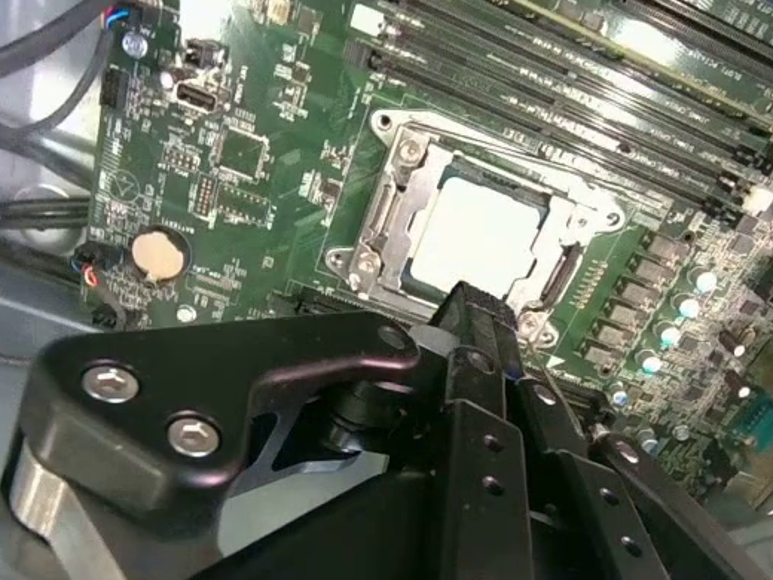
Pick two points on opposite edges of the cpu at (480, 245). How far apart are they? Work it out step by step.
Actual span: about 4.8 cm
Edge pixels: (417, 218), (529, 267)
Span in pixels = sqrt((529 - 417)^2 + (267 - 218)^2) = 122 px
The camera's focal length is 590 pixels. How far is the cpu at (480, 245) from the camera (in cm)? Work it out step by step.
Depth = focal length * actual span / span in pixels = 590 * 4.8 / 122 = 23.2 cm
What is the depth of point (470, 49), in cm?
19.9
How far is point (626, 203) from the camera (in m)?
0.23
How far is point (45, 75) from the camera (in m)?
0.22
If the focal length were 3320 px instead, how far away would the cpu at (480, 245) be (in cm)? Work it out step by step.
Depth = focal length * actual span / span in pixels = 3320 * 4.8 / 122 = 130.6 cm
